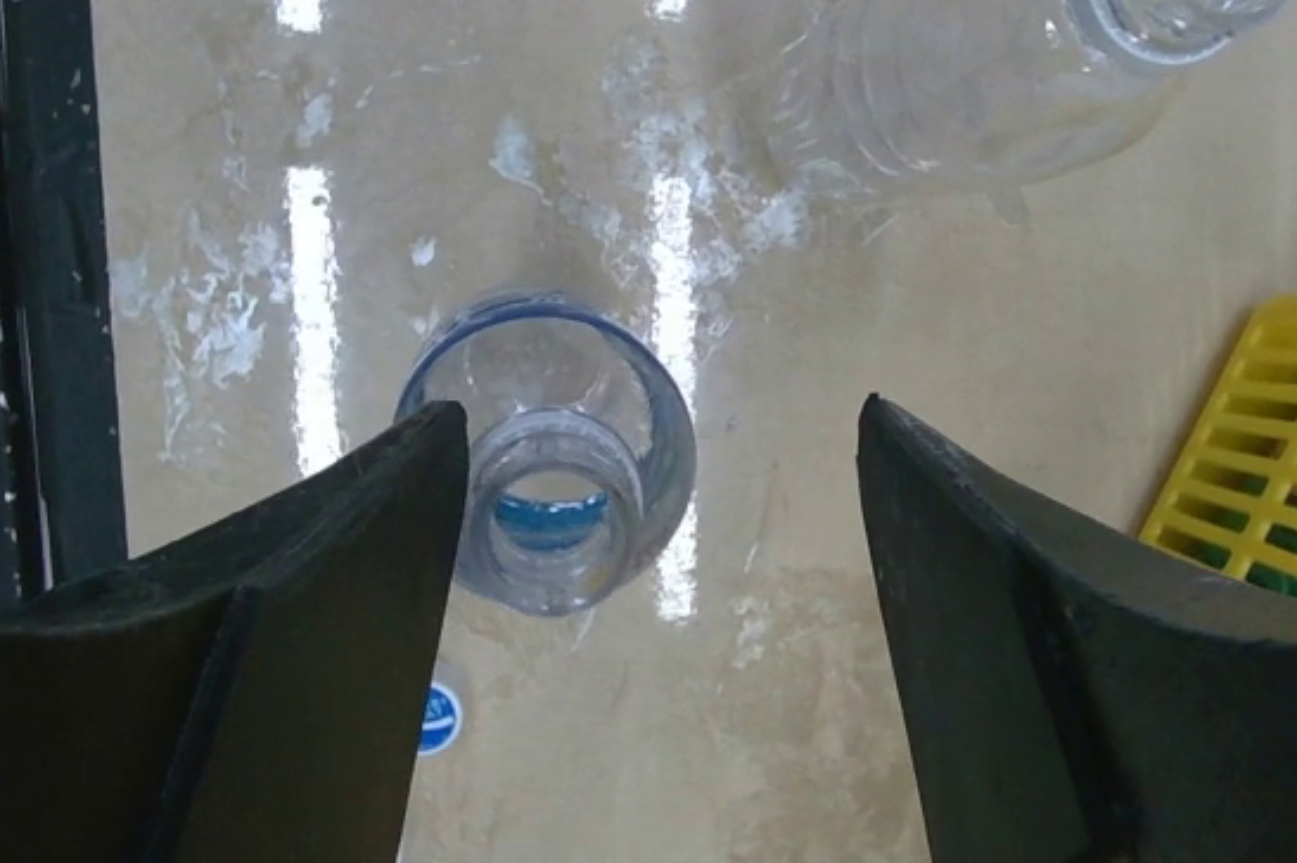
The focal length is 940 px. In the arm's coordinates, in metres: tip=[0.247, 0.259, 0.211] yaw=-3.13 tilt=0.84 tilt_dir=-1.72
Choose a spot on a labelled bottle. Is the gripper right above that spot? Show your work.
Labelled bottle: pixel (1020, 46)
Where the gripper would land: (576, 328)
Error right in the image ≈ 0.074 m
Error up in the image ≈ 0.067 m
Image right, in the arm's axes = (cos(yaw), sin(yaw)) = (cos(-3.13), sin(-3.13)) = (-1.000, -0.012)
Image up, in the arm's axes = (-sin(yaw), cos(yaw)) = (0.012, -1.000)
Move = error right × image right + error up × image up = 0.074 × (-1.000, -0.012) + 0.067 × (0.012, -1.000) = (-0.073, -0.068) m
New position = tip + move = (0.247, 0.259) + (-0.073, -0.068) = (0.174, 0.191) m
Distance to move = √((-0.073)² + (-0.068)²) = 0.100 m
Lined up (within 0.02 m)? 0.100 ≥ 0.02, so no
